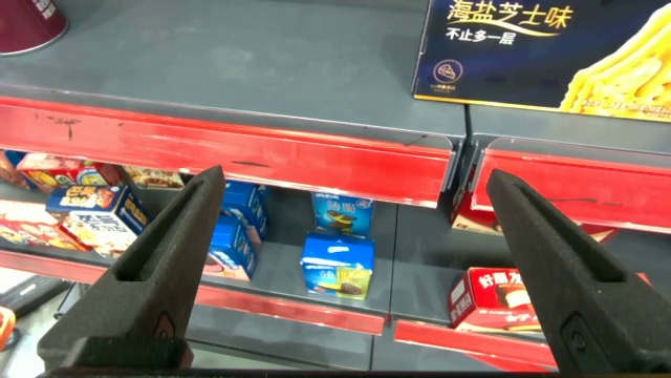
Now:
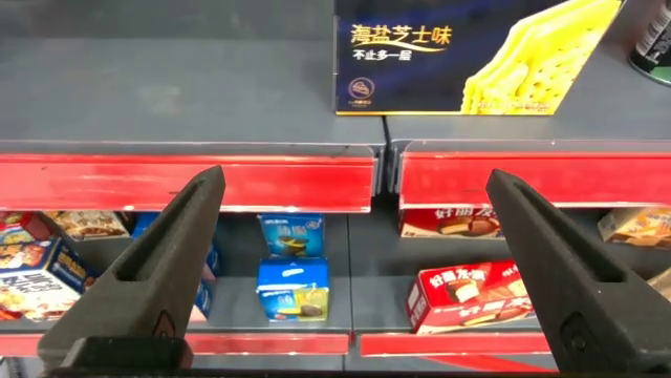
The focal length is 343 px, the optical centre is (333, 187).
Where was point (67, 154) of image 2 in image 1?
[141, 113]
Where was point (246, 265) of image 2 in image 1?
[291, 233]
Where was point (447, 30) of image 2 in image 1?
[566, 12]
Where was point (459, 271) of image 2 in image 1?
[512, 274]
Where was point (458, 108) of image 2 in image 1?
[557, 104]
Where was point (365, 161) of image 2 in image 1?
[441, 153]
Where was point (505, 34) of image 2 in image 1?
[644, 20]
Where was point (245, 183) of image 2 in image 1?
[308, 161]
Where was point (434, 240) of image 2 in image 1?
[487, 237]
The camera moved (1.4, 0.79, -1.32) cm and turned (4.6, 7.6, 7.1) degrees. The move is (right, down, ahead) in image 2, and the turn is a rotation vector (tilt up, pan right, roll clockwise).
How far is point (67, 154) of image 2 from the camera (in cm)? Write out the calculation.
Match in image 1: (141, 113)
Lens distortion: small
Without the rotation = (141, 113) rotated by (-4.6, -7.6, -7.1) degrees = (72, 165)
Disparity in y = 165 - 154 = 11 px
Pixels from centre = 165 - 187 = -22 px
Depth = (focal length × move down - pixels from centre × move ahead) / disparity = (343 × 0.79 - (-22) × (-1.32)) / 11 = (270.97 - 29.04) / 11 = 241.93 / 11 = 22.0 cm
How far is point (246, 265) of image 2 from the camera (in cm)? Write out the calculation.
Match in image 1: (291, 233)
Lens distortion: small
Without the rotation = (291, 233) rotated by (-4.6, -7.6, -7.1) degrees = (251, 271)
Disparity in y = 271 - 265 = 6 px, too small to triangulate
Estimated depth ≈ 62.2 cm
